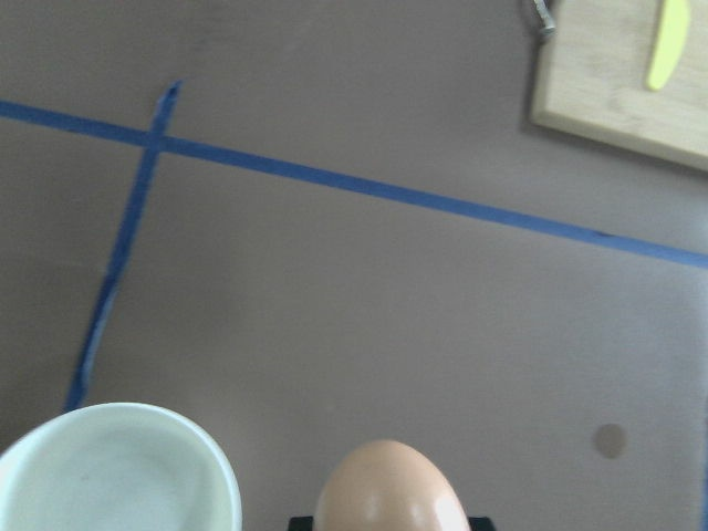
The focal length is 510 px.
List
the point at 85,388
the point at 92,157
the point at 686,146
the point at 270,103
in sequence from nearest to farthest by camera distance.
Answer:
the point at 85,388 < the point at 92,157 < the point at 270,103 < the point at 686,146

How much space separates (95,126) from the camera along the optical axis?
309 millimetres

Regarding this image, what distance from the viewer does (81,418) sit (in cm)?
24.3

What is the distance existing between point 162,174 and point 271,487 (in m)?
0.20

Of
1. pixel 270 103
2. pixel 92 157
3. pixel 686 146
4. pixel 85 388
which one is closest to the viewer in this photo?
pixel 85 388

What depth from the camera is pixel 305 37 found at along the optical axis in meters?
0.34

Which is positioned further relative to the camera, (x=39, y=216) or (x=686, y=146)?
(x=686, y=146)

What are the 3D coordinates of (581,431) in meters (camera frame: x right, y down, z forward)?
(0.146, 0.105, 0.331)

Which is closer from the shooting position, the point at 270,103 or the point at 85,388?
the point at 85,388

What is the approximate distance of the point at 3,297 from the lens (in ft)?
0.94

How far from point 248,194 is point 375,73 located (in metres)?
0.12

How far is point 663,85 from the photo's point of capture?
0.36 meters

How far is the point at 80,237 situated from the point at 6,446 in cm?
11.9

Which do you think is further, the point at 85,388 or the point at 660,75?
the point at 660,75

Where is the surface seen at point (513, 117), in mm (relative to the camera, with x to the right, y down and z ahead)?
(111, -105, 358)

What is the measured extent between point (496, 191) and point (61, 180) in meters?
0.27

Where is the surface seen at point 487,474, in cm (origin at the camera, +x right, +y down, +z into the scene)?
(8.1, 12.6, 31.6)

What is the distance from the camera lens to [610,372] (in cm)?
34.1

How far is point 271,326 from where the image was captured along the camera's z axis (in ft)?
1.01

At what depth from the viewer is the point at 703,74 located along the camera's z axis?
1.219 ft

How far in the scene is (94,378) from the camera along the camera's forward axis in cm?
28.6

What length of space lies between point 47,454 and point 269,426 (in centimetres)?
11.1

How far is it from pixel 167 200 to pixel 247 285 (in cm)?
7.0
